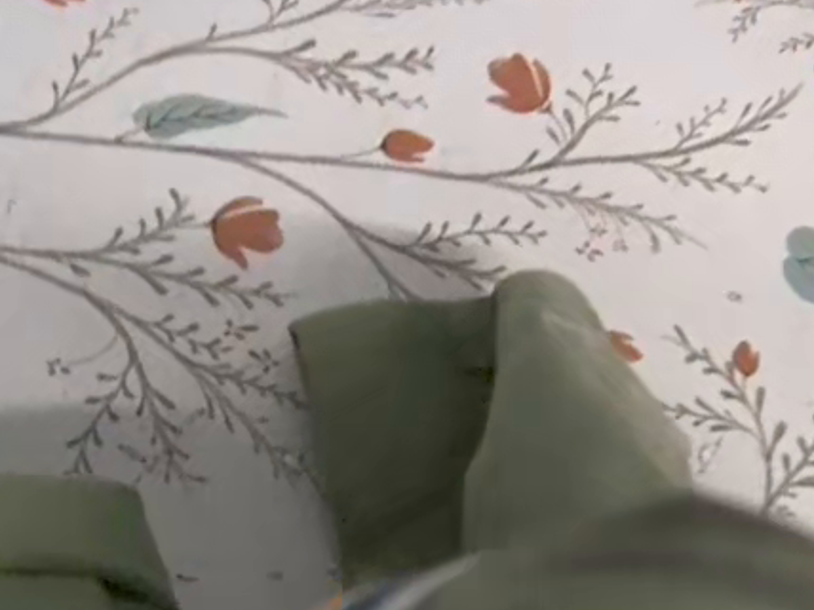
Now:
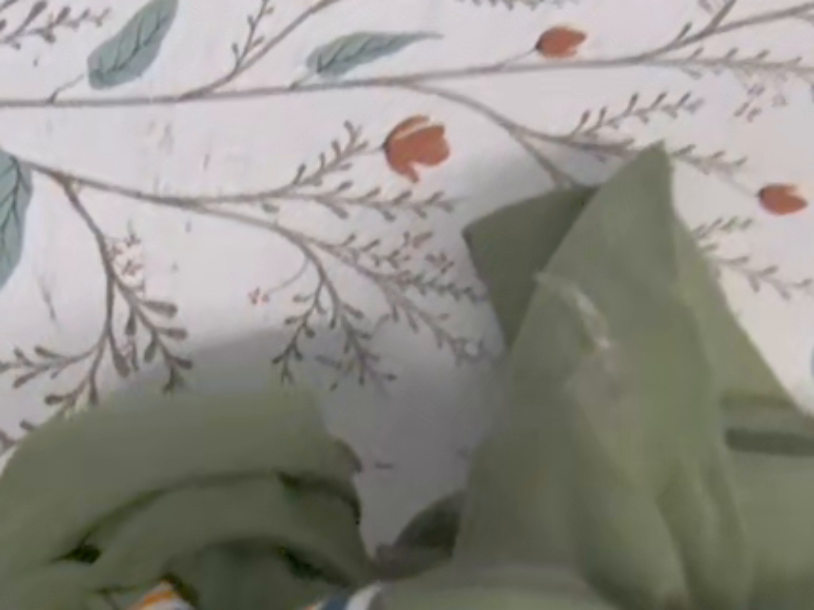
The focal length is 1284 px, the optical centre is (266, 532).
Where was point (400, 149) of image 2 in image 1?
[229, 229]
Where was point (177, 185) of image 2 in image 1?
out of view
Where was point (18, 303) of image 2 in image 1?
out of view
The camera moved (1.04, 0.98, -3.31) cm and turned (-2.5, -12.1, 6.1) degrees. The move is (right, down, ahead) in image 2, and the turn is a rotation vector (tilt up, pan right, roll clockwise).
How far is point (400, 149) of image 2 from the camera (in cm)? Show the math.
Same point in image 1: (229, 229)
Lens distortion: small, but non-square pixels can throw off triangulation
Depth ~ 29.0 cm
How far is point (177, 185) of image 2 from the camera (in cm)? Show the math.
Same point in image 1: out of view, so can't triangulate
Depth ~ 29.5 cm
